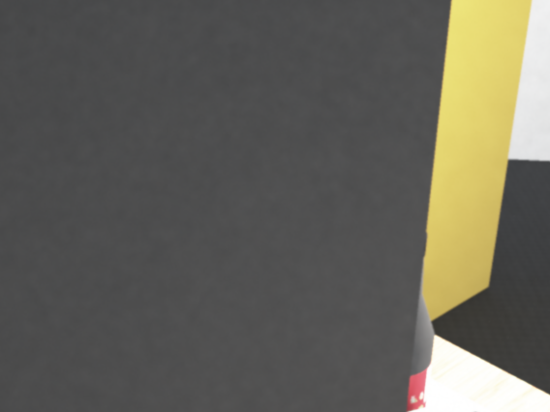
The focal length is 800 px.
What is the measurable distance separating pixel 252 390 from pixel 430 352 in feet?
1.24

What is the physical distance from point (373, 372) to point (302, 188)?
4.25 inches

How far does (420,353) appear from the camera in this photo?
0.64 meters

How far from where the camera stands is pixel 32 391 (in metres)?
0.24

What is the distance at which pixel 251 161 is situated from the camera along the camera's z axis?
26.5 centimetres

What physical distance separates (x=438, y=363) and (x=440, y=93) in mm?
599

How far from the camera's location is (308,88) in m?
0.27

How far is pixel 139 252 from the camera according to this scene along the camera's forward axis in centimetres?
25.1

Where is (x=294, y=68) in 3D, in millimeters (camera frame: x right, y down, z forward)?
(6, -45, 262)

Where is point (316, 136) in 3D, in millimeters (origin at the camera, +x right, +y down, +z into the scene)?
(14, -24, 278)

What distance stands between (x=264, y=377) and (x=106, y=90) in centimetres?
13.5

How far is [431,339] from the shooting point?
650 mm

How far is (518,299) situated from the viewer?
8.483 ft

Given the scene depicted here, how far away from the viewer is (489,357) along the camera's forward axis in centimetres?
229.4

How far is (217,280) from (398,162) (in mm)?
87

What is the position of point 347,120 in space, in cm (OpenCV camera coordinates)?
(2.6, -3.0, 28.4)

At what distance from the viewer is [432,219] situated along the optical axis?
226.5cm
